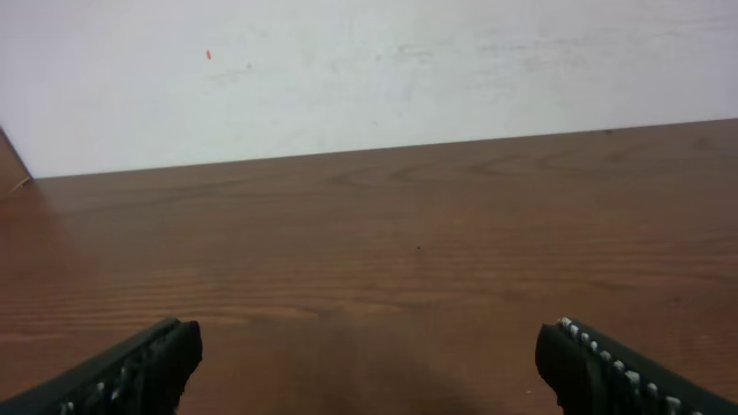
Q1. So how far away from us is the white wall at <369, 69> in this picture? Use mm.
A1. 554

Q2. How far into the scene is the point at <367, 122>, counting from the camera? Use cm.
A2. 59.4

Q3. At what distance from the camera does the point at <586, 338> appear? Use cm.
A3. 7.9

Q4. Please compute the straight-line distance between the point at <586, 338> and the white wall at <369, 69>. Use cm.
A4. 53.1

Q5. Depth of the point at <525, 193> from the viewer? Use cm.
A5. 46.7

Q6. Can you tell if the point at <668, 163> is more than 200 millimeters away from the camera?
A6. Yes

